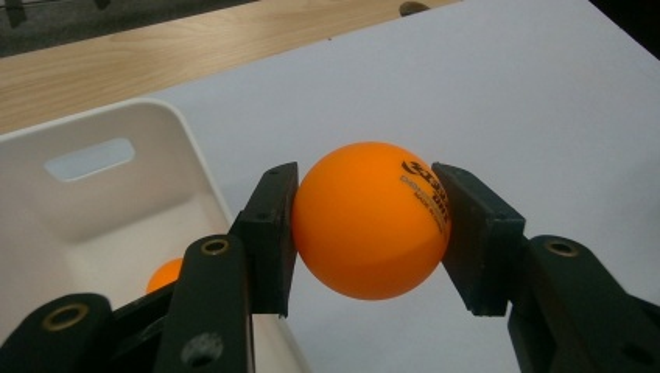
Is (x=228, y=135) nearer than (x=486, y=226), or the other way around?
(x=486, y=226)

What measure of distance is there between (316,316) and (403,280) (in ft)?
0.528

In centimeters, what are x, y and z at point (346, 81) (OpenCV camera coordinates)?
(1.7, -10.1, 32.7)

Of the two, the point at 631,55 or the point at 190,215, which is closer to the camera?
the point at 190,215

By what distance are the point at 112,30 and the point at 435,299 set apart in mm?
1412

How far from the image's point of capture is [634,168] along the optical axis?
34.5 cm

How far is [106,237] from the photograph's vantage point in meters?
0.225

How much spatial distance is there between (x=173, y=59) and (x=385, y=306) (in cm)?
29.9

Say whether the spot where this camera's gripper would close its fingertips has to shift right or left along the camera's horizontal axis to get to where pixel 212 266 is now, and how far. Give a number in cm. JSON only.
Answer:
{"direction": "left", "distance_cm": 3.3}

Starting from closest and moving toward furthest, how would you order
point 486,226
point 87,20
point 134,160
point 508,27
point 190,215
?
point 486,226 → point 134,160 → point 190,215 → point 508,27 → point 87,20

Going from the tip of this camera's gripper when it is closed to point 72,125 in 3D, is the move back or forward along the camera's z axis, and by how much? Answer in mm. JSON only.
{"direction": "forward", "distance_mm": 46}

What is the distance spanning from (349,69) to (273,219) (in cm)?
29.0

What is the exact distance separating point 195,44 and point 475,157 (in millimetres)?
299

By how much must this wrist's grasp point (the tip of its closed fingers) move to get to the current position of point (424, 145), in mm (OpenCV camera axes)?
(77, -44, 197)

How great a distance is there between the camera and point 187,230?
0.236m

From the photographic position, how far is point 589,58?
41.6cm

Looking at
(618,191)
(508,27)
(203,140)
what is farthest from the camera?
(508,27)

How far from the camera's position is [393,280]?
0.083 metres

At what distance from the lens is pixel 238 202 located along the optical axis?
255 millimetres

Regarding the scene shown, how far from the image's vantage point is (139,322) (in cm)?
6.5

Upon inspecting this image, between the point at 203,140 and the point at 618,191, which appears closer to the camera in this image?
the point at 203,140

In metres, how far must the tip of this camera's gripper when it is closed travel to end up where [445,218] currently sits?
0.032

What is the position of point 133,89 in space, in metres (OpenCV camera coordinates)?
(-0.179, -0.089, 0.307)

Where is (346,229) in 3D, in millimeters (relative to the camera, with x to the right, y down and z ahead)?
(4, 10, 81)

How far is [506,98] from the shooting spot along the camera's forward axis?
0.357 metres

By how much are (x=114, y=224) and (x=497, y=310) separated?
0.768 ft

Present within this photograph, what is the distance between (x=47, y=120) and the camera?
281 millimetres
